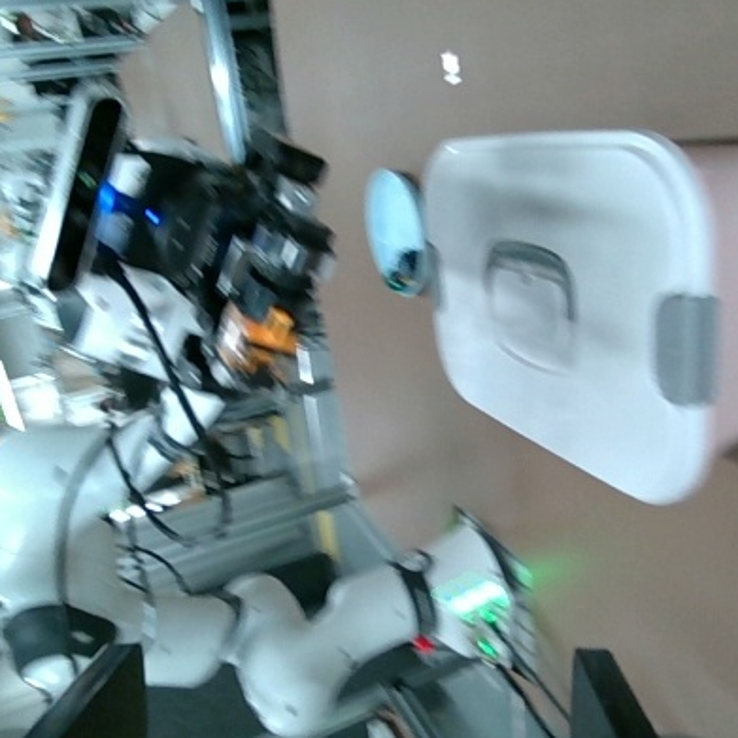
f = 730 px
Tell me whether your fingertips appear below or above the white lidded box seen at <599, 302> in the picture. below
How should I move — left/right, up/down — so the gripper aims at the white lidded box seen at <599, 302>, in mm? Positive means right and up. 132, 85
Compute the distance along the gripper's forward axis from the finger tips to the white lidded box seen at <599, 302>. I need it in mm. 313
